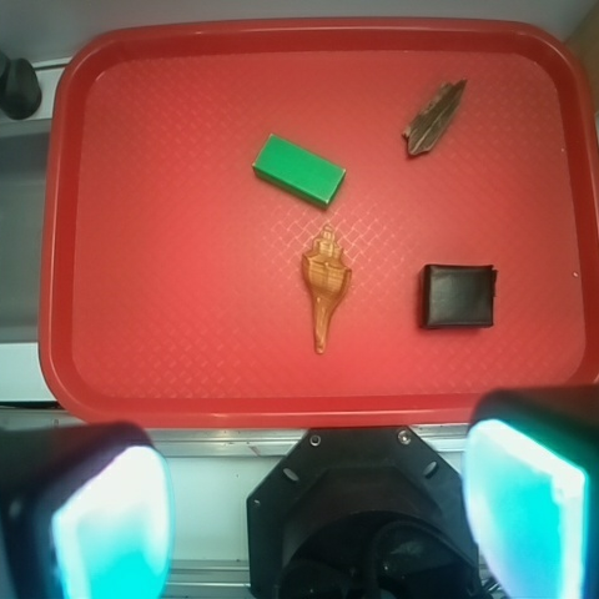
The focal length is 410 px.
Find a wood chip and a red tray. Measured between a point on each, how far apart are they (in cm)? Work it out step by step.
Wood chip: pixel (434, 116), depth: about 30.3 cm
Red tray: pixel (316, 404), depth: about 28.3 cm
Offset in the image plane: about 22.8 cm
Depth offset = 30.3 - 28.3 = 2.0 cm
Distance = sqrt(offset in the image plane^2 + depth offset^2) = sqrt(22.8^2 + 2.0^2) = 22.9 cm
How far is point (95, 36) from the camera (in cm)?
30.8
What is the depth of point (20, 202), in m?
0.304
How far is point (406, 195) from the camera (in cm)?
30.4
